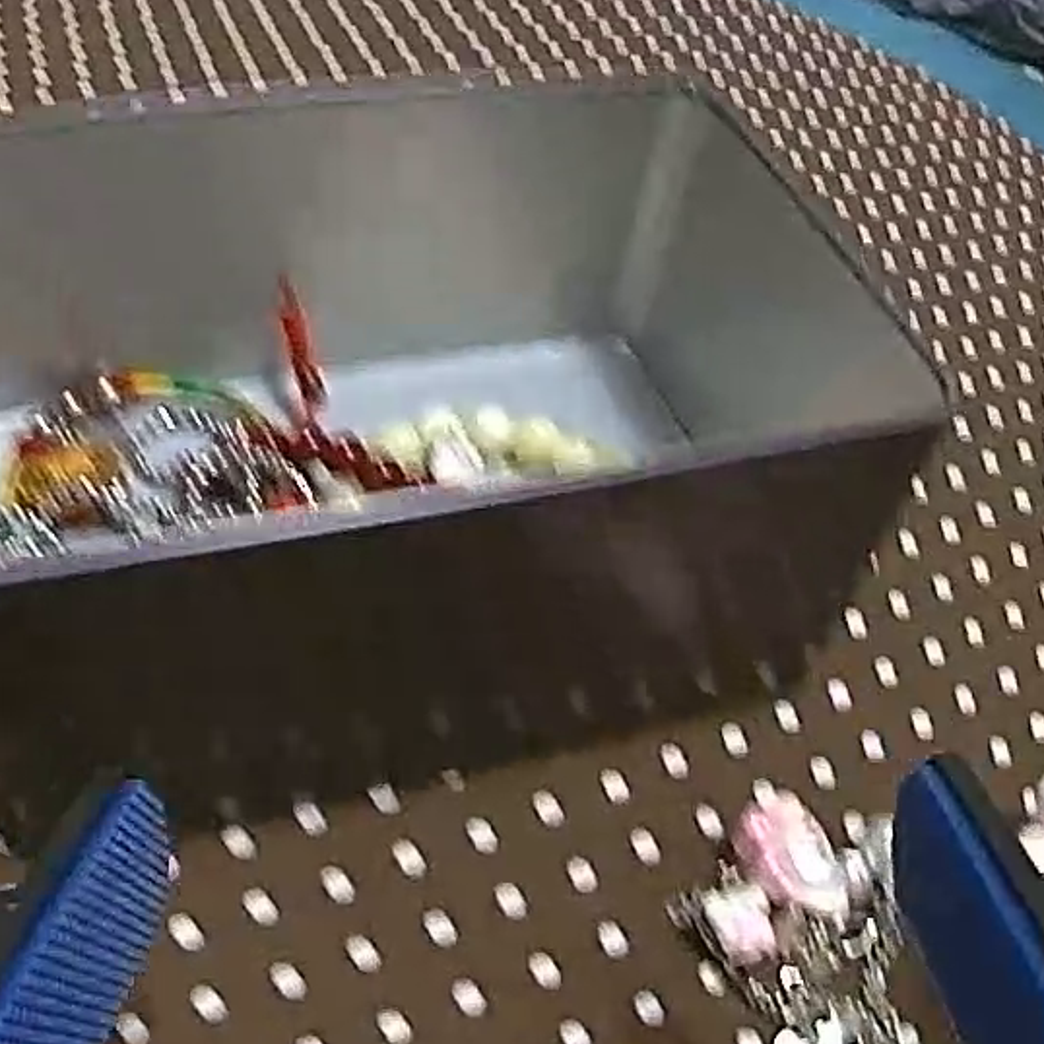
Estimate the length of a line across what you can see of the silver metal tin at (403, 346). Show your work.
Actual span ≈ 11.4 cm
Endpoints: (370, 86), (458, 772)
Apparent span = √((458 − 370)² + (772 − 86)²) = 692 px
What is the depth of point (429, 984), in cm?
16.0
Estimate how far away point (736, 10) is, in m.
0.41
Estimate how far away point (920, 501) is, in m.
0.25
